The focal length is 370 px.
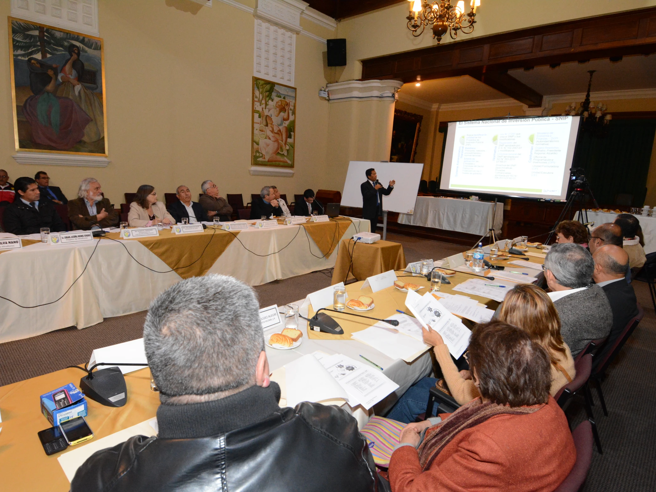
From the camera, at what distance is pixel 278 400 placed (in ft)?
2.22

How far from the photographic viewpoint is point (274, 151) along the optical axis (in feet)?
24.6

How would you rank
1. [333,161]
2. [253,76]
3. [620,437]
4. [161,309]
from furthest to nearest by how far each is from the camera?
[333,161], [253,76], [620,437], [161,309]

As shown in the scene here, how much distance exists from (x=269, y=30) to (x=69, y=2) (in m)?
3.26

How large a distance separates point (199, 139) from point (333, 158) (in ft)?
10.5

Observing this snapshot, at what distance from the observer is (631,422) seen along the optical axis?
88.0 inches

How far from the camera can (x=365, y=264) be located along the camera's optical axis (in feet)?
13.0

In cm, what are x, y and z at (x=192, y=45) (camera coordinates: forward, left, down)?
(604, 221, -327)

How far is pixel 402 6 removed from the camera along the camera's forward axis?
22.9ft

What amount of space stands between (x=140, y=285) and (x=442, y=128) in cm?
1095

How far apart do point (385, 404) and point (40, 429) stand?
118 cm

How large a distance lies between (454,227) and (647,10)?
4.20 m

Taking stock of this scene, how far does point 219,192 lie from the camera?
266 inches

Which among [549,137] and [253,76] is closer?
[549,137]

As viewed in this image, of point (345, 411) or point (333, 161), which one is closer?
point (345, 411)

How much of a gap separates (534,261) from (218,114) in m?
5.52

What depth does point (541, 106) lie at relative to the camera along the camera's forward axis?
1017 cm

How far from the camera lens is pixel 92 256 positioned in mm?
2930

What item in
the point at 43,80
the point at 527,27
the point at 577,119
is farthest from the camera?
the point at 527,27

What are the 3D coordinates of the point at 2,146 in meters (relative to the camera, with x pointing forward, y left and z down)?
(4.59, 4.06, -1.24)

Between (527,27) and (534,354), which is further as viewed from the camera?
(527,27)

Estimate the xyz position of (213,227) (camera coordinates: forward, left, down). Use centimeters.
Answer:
(399, 123, -20)

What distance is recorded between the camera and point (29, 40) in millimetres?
4566
